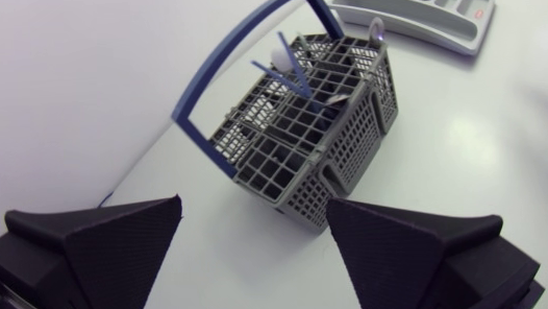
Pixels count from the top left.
the dark grey plastic cutlery basket at (321,149) depth (cm):
19.8
distance from the point at (176,147) to the dark grey plastic cutlery basket at (321,149) (cm):
47.0
depth at the blue arched handle at (226,47) (cm):
17.9
